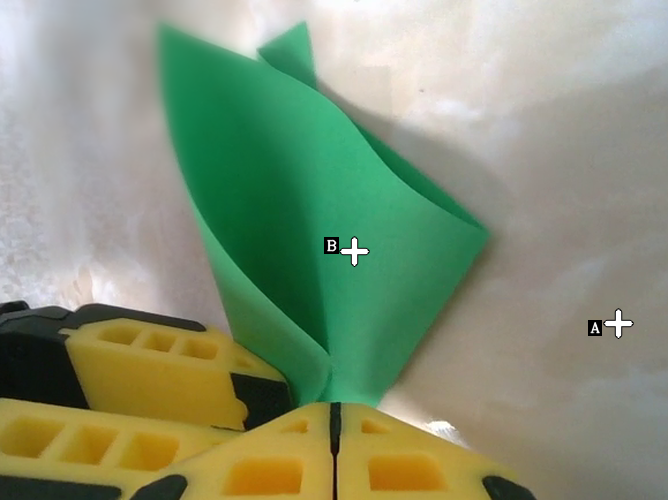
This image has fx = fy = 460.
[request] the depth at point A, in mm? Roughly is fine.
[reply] The depth of point A is 68 millimetres.
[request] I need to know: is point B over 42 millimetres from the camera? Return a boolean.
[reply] true
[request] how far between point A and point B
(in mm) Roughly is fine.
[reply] As the crow flies, point A to point B is 49 millimetres.
